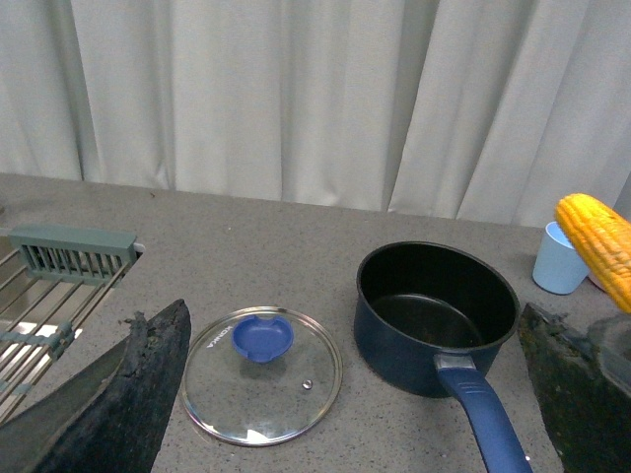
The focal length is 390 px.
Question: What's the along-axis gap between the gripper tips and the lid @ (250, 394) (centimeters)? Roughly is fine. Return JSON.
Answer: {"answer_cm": 19}

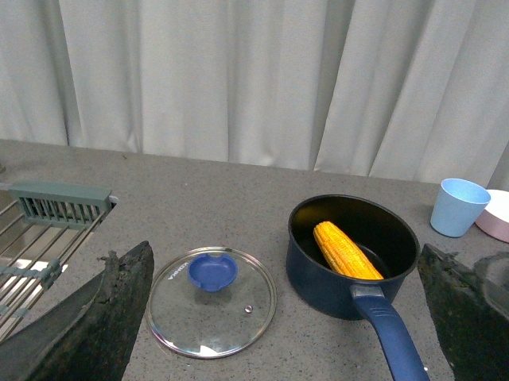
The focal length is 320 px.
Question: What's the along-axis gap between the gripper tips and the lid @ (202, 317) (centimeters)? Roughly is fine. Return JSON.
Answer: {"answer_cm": 19}

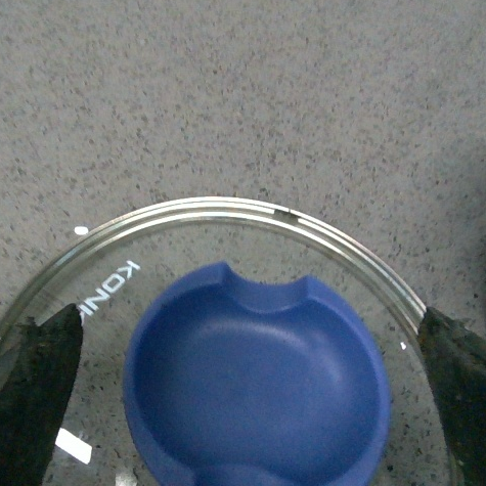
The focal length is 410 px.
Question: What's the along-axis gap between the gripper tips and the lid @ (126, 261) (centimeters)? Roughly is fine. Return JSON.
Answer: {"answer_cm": 6}

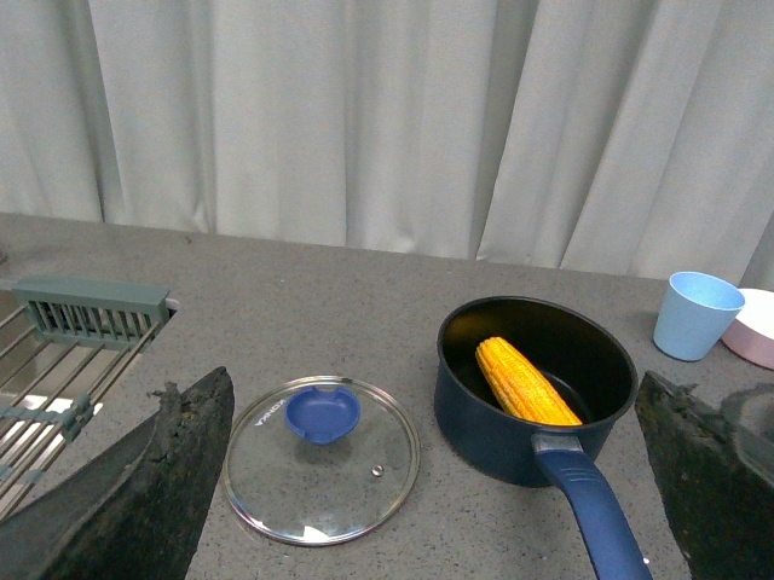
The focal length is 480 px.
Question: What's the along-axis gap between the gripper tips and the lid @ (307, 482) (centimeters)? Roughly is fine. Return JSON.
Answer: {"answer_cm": 19}

